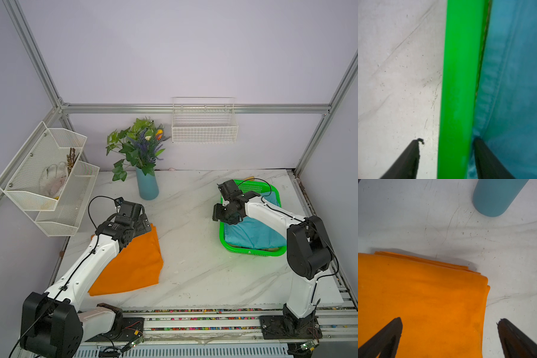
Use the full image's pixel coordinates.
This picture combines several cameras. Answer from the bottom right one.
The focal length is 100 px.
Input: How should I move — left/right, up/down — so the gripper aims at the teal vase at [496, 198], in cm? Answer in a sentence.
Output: The gripper is lined up with the teal vase at [496, 198] once it moves 9.6 centimetres right and 11.6 centimetres up.
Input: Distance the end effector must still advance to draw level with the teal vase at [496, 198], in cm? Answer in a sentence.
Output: For the fingertips to be even with the teal vase at [496, 198], the arm must advance 19.6 centimetres.
